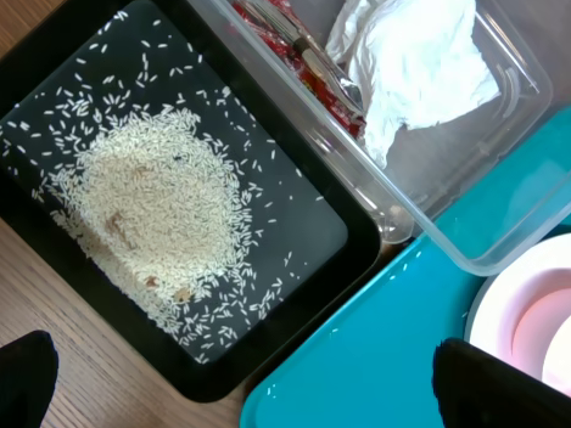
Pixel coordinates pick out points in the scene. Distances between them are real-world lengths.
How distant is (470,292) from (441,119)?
5.94 inches

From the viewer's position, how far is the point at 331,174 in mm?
314

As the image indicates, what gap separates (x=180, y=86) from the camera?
11.59 inches

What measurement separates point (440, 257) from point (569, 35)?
213mm

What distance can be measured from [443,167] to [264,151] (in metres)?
0.148

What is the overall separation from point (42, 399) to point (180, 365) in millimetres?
240

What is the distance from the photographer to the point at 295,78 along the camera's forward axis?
0.265 meters

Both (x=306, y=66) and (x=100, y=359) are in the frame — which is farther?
(x=100, y=359)

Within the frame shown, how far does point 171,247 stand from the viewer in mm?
304

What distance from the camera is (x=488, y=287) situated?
0.340 metres

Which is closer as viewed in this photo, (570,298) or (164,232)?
(164,232)

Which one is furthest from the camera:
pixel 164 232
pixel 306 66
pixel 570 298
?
pixel 570 298

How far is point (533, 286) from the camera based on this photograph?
0.353 metres

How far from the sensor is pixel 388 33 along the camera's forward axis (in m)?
0.283

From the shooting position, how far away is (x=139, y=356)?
31.2cm

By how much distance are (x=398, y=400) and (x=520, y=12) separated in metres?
0.342

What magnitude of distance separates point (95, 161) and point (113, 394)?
19.1cm

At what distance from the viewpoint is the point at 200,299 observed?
0.314m

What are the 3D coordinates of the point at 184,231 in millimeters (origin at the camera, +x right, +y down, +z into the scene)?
(-80, 14, 305)

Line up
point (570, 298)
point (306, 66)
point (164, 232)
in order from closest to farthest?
point (306, 66) < point (164, 232) < point (570, 298)

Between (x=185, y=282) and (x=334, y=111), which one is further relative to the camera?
(x=185, y=282)

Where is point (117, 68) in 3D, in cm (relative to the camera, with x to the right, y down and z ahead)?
(-12.6, -10.9, 28.4)

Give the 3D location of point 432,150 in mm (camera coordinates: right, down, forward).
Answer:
(119, -52, 335)
